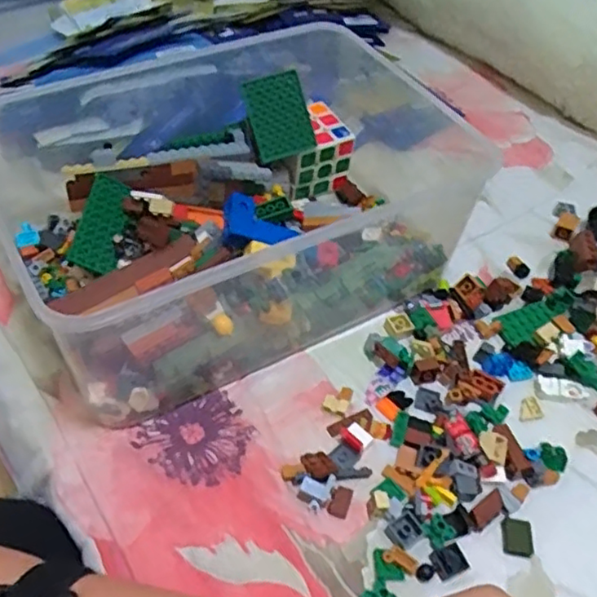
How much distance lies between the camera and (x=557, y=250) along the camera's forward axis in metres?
0.536

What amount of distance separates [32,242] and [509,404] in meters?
0.371

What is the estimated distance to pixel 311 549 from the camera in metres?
0.349

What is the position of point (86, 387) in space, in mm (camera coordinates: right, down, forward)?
(-138, 58, 407)

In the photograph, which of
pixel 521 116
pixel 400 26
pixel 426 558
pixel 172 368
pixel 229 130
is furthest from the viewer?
pixel 400 26

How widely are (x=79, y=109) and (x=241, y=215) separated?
237 millimetres

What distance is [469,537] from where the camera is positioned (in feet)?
1.173

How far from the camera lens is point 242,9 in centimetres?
75.5

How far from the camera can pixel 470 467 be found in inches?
15.01

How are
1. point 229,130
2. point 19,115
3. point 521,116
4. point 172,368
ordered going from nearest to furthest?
1. point 172,368
2. point 229,130
3. point 19,115
4. point 521,116

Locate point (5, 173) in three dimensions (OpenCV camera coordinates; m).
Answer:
(-0.266, -0.114, 0.568)

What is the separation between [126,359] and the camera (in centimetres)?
41.3

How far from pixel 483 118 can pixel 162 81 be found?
0.322 meters

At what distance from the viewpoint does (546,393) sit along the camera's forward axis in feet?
1.412

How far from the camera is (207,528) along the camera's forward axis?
14.01 inches

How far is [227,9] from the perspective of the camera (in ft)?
2.493

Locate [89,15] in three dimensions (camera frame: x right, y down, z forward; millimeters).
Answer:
(-239, -323, 714)

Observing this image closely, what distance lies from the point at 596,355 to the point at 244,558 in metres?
0.282

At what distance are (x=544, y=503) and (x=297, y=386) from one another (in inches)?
6.63

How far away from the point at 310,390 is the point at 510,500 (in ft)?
0.463

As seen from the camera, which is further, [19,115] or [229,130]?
[19,115]

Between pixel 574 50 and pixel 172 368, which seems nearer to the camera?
pixel 172 368
